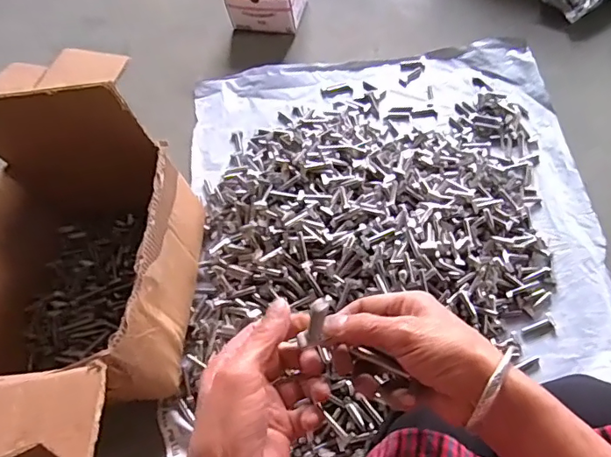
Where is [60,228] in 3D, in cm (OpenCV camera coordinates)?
(-39.5, 0.3, 91.2)

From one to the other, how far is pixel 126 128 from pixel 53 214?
0.242 metres

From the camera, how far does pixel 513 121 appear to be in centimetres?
92.4

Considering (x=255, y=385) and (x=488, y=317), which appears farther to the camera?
(x=488, y=317)

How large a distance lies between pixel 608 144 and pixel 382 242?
52.2cm

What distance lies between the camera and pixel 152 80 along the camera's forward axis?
1.116 meters

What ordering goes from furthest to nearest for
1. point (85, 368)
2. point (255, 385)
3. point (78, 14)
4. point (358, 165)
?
point (78, 14), point (358, 165), point (85, 368), point (255, 385)

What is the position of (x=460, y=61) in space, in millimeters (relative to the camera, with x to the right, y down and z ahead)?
(342, -361, 1043)

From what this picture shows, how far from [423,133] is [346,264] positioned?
1.180ft

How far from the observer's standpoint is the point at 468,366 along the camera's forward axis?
27.2 centimetres

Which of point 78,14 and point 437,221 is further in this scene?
point 78,14

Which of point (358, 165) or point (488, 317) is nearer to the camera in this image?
point (488, 317)

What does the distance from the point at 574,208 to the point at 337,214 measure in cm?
42.2

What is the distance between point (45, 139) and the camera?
30.40 inches

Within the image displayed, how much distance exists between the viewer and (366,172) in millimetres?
838

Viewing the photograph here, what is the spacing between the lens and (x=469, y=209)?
770 mm

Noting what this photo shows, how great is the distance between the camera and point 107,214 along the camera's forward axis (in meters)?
0.887

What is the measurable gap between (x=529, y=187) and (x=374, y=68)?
43.1 cm

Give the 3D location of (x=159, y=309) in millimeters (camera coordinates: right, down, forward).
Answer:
(-187, 111, 704)

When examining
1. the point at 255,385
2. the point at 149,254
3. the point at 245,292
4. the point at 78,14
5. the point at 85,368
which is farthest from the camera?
the point at 78,14

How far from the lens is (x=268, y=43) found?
3.839 feet

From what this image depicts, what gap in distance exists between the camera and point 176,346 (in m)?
0.733

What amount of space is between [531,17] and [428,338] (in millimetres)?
1090
